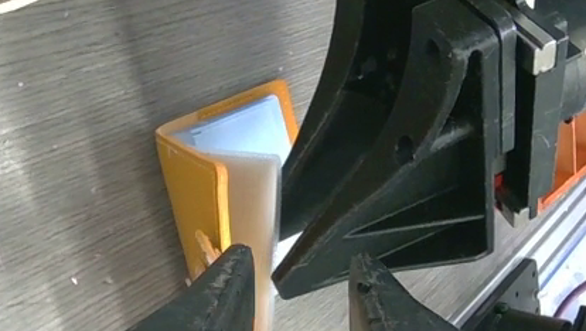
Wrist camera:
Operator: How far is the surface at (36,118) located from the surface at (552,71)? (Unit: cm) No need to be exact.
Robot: 18 centimeters
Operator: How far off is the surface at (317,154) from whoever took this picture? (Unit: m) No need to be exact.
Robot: 0.22 meters
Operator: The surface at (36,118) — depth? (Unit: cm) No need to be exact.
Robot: 23 centimeters
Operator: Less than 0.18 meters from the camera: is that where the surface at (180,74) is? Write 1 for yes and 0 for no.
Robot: 0
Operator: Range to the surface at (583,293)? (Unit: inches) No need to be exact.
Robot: 28 inches
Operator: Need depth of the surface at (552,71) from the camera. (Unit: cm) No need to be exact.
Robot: 16 centimeters
